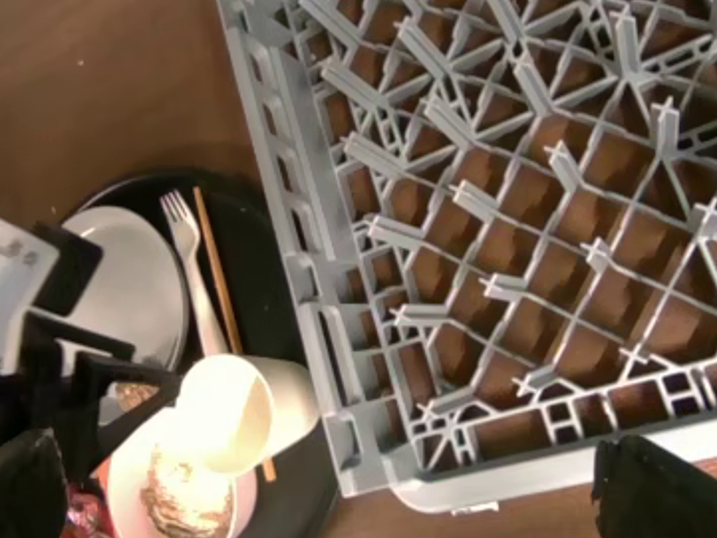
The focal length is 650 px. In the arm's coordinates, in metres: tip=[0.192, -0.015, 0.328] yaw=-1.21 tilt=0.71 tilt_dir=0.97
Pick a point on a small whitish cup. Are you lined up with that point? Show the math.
Small whitish cup: pixel (247, 394)
Spot straight below the gripper: (577, 358)
Gap right in the image ≈ -0.198 m
Gap up in the image ≈ -0.027 m
Image right, in the arm's axes = (cos(yaw), sin(yaw)) = (cos(-1.21), sin(-1.21)) = (0.353, -0.936)
Image up, in the arm's axes = (-sin(yaw), cos(yaw)) = (0.936, 0.353)
Move = gap right × image right + gap up × image up = -0.198 × (0.353, -0.936) + (-0.027) × (0.936, 0.353) = (-0.095, 0.176) m
Goal = tip + move = (0.192, -0.015) + (-0.095, 0.176) = (0.097, 0.161) m
Length of the move = √((-0.095)² + 0.176²) = 0.200 m
Lined up (within 0.02 m)? 0.200 ≥ 0.02, so no
